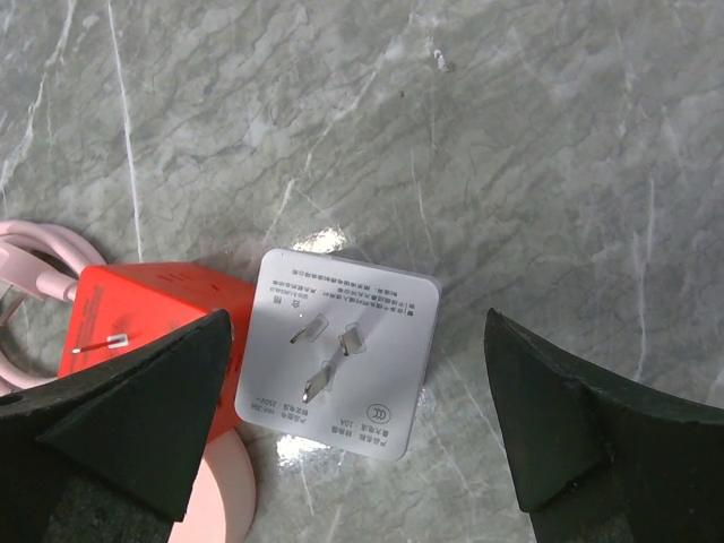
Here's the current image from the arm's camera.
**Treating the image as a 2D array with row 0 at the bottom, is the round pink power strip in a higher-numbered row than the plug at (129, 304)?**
no

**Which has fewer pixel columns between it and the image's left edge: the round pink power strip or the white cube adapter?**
the round pink power strip

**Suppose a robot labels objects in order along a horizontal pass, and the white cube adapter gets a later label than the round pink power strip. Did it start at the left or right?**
left

